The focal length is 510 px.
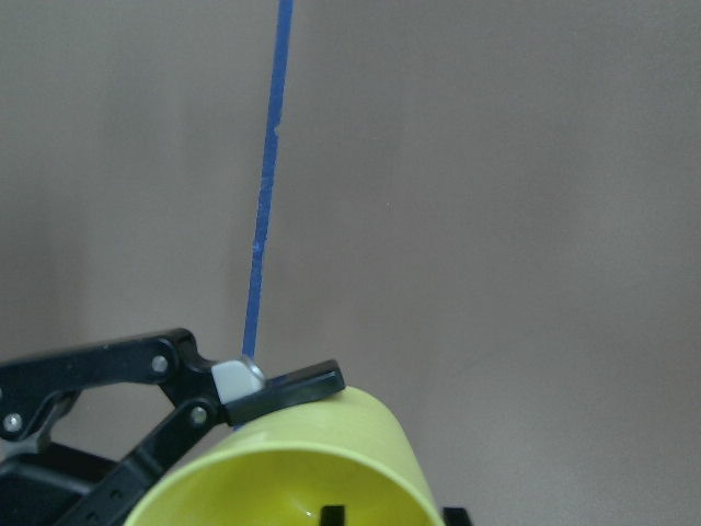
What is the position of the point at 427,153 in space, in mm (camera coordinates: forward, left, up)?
(312, -48, 66)

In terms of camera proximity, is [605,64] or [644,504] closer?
[605,64]

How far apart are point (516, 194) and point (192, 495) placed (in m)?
0.236

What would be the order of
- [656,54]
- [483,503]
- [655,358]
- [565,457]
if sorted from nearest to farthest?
1. [656,54]
2. [655,358]
3. [565,457]
4. [483,503]

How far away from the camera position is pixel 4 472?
14.6 cm

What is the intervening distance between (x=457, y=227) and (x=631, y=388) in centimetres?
13.9

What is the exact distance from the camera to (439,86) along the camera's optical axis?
305mm

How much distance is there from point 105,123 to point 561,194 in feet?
1.068

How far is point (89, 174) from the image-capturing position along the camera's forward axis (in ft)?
1.286

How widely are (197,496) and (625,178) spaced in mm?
266

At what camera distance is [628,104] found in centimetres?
27.7

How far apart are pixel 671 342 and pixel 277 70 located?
292 mm

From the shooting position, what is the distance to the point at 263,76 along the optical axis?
337 mm

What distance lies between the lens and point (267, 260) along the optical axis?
1.169ft

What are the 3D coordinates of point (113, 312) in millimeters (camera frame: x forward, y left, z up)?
(404, 190, -41)

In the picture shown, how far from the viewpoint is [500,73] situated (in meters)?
0.294

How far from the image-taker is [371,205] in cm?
32.8

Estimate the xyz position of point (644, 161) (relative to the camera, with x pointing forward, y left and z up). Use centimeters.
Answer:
(27.8, -16.2, 5.5)

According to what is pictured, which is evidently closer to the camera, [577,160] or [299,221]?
[577,160]

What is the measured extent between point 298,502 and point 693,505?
0.819 ft

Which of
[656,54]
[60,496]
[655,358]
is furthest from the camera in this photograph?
[655,358]

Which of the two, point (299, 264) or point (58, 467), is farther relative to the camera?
point (299, 264)

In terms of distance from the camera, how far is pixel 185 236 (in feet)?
1.226
